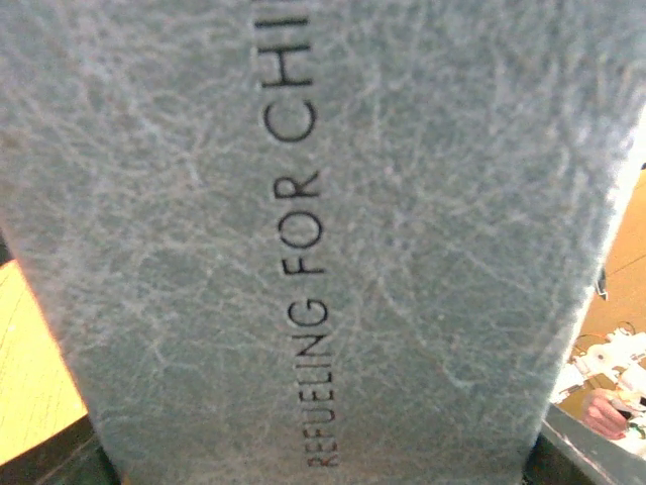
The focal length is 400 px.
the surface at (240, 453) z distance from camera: 6.4 centimetres
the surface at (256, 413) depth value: 6.1 centimetres
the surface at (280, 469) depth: 6.6 centimetres
